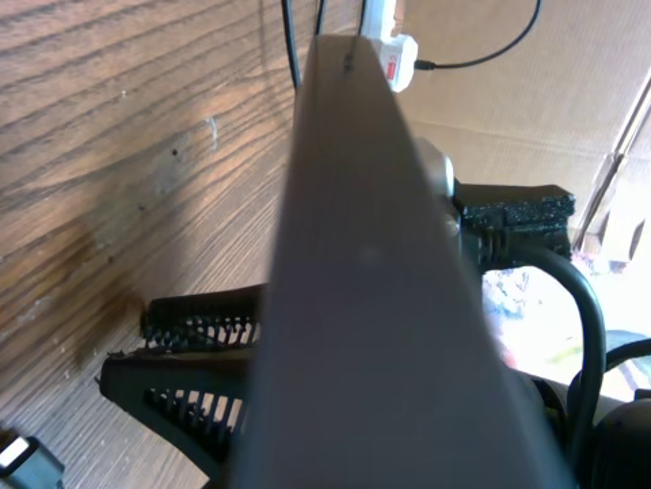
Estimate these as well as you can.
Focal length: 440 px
Could you estimate how far pixel (225, 242) is from the camera? Its depth is about 0.241 meters.
Compute the norm of the vector from pixel (634, 136) to pixel (596, 147). My estimate is 0.061 meters.
Estimate how far from the lens pixel (634, 136) is. Depth: 0.832 meters.
If you measured from the camera, would pixel (596, 147) or pixel (60, 457) be closer? The nearer one is pixel (60, 457).
